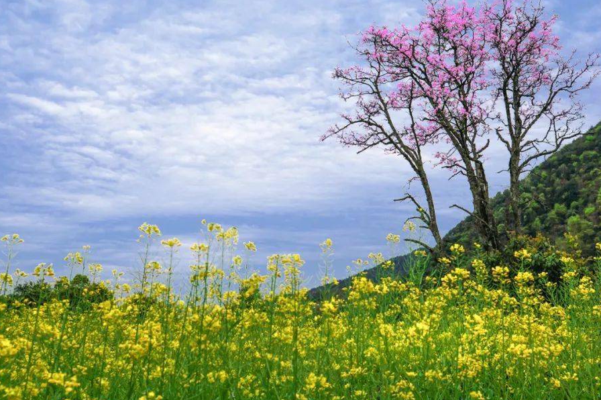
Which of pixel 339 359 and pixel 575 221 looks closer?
pixel 339 359

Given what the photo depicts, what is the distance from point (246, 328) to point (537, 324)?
3601 millimetres

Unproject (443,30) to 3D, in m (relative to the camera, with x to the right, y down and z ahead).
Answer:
(5.80, -6.86, 19.51)

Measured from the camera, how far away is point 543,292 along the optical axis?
513 inches

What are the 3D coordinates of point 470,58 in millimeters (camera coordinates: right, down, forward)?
(6814, -5655, 19282)

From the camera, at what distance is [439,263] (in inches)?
501

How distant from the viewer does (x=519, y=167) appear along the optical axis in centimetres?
1944

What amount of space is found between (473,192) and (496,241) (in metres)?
2.21

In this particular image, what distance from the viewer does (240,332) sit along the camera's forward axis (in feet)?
17.9

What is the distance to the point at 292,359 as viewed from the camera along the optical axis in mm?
4563

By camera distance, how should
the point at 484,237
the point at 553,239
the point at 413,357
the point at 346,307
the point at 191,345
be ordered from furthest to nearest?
1. the point at 553,239
2. the point at 484,237
3. the point at 346,307
4. the point at 413,357
5. the point at 191,345

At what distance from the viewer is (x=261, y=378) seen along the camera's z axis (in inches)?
190

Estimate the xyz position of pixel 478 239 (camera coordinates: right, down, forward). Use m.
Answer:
(7.87, 1.73, 21.47)

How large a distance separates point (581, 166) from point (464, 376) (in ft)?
80.4

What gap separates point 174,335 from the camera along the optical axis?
17.7 ft

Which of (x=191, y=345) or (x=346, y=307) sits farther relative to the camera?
(x=346, y=307)

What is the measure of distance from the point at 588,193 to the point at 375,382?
2214 cm

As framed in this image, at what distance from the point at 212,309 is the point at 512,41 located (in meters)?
19.1

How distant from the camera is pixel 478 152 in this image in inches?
746

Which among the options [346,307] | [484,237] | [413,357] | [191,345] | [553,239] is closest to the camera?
[191,345]

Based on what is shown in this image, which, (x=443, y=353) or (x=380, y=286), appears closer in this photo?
(x=443, y=353)

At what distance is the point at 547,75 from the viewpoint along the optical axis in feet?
68.1

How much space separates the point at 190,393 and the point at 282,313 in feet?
4.34
